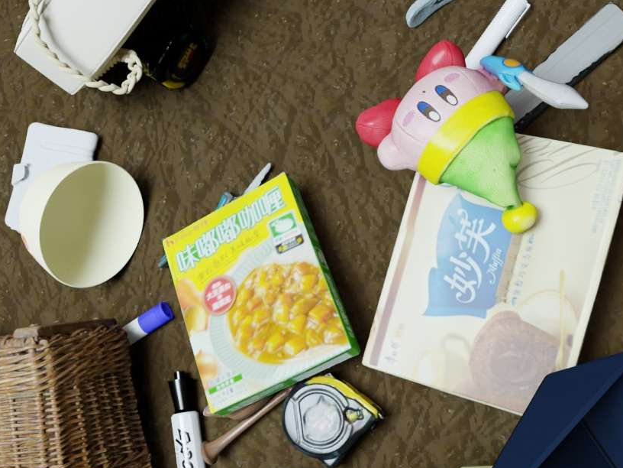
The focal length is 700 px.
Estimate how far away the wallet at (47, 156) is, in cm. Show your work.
Opposite edges: (58, 127), (18, 231)
Actual size ≈ 11.4 cm
Size in the image = sqrt((58 - 18)^2 + (231 - 127)^2) = 111 px
Distance from the camera = focal length * actual size / size in the image = 700 * 11.4 / 111 = 71.9 cm
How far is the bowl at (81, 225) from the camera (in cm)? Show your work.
Opposite edges: (81, 162), (81, 288)
Actual size ≈ 11.8 cm
Size in the image = 288 - 162 = 126 px
Distance from the camera = focal length * actual size / size in the image = 700 * 11.8 / 126 = 65.6 cm
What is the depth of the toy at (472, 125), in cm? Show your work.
Opposite edges: (357, 121), (538, 211)
Actual size ≈ 14.7 cm
Size in the image = sqrt((538 - 357)^2 + (211 - 121)^2) = 202 px
Distance from the camera = focal length * actual size / size in the image = 700 * 14.7 / 202 = 50.9 cm
